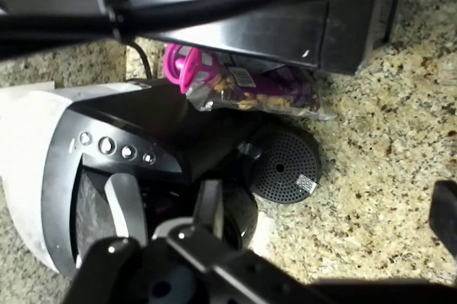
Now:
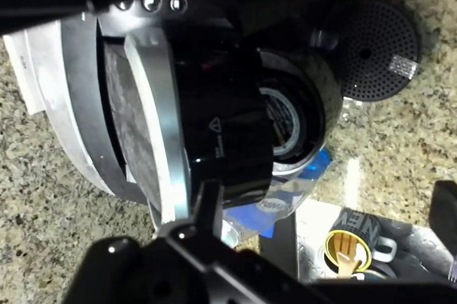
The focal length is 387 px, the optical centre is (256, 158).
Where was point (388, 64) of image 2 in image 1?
[296, 179]
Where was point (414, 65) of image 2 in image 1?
[314, 184]
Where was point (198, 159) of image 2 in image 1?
hidden
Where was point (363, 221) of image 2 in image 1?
hidden
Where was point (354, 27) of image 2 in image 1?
[274, 147]
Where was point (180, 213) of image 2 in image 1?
out of view
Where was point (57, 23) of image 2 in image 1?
[45, 146]
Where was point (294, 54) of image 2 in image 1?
[226, 198]
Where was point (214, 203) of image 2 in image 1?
on the gripper
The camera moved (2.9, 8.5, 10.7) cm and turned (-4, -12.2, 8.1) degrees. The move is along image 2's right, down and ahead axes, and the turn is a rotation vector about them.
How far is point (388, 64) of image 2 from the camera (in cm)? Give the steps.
In image 1: (296, 179)
Lens distortion: small
Without the rotation = (296, 179) rotated by (4, 12.2, -8.1) degrees = (383, 140)
Parallax in y = 140 - 64 = 76 px
Pixels from centre = 140 - 158 = -18 px
Depth = (focal length * move down - pixels from centre * move ahead) / parallax = (387 * 8.5 - (-18) * 10.7) / 76 = (3289.5 - (-192.6)) / 76 = 3482.1 / 76 = 45.8 cm
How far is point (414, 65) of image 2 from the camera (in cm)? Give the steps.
In image 1: (314, 184)
Lens distortion: small
Without the rotation = (314, 184) rotated by (4, 12.2, -8.1) degrees = (403, 143)
Parallax in y = 143 - 65 = 78 px
Pixels from centre = 143 - 158 = -15 px
Depth = (focal length * move down - pixels from centre * move ahead) / parallax = (387 * 8.5 - (-15) * 10.7) / 78 = (3289.5 - (-160.5)) / 78 = 3450 / 78 = 44.2 cm
